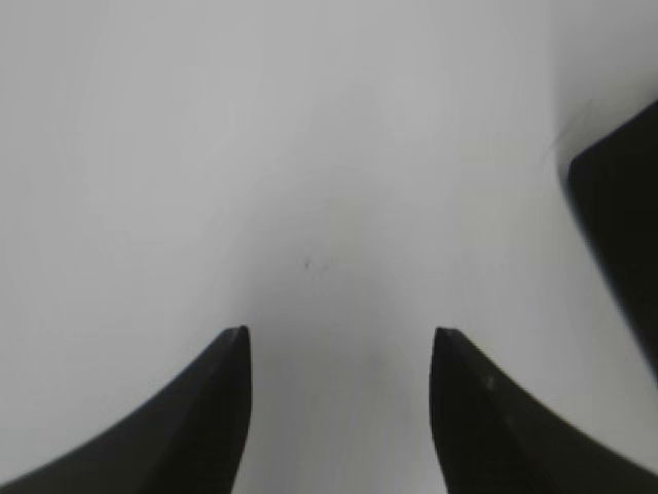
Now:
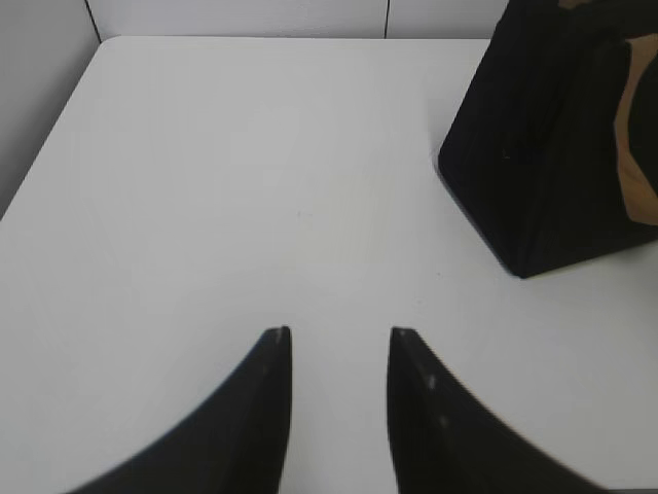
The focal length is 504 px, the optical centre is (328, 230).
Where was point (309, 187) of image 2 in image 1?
[325, 210]
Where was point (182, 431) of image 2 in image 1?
on the gripper
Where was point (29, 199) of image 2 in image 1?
out of view
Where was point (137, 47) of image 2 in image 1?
out of view
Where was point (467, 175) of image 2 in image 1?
[637, 244]
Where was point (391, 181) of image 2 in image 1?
[476, 203]
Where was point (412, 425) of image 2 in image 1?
on the gripper
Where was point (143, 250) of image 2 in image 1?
[33, 332]
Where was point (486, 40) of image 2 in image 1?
out of view
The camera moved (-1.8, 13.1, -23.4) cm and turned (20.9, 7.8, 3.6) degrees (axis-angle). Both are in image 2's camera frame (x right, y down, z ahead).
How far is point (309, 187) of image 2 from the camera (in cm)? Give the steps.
Match in image 1: (325, 210)
Lens distortion: small
With the camera's turn undone = (325, 210) rotated by (-20.9, -7.8, -3.6) degrees = (258, 403)
Shift in y = 403 - 187 = 216 px
Pixels from centre = 403 - 230 = 173 px
Depth = (focal length * move down - pixels from centre * move ahead) / shift = (504 * 13.1 - 173 * (-23.4)) / 216 = (6602.4 - (-4048.2)) / 216 = 10650.6 / 216 = 49.3 cm
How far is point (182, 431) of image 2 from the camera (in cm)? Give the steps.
Match in image 1: it moves with the camera, so can't triangulate
Depth by eye ~ 7.6 cm
